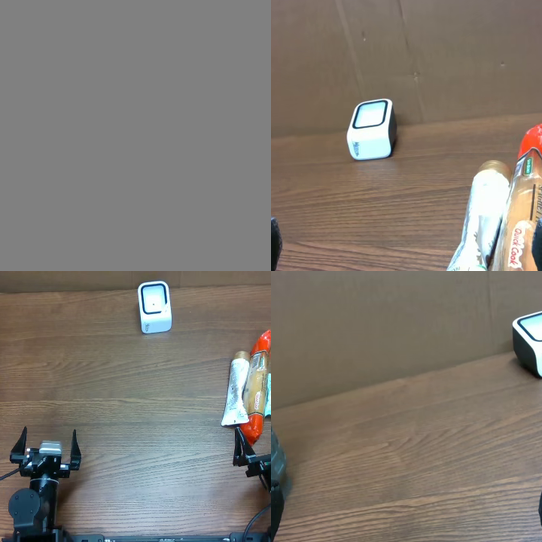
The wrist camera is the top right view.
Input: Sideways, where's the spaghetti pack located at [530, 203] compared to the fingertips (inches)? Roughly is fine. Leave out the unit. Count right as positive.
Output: 5
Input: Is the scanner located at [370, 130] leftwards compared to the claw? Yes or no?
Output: Yes.
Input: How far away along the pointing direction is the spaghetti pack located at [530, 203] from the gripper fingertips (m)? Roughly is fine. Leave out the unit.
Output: 0.13
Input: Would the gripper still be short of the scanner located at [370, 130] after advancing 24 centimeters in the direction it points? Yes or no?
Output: Yes.
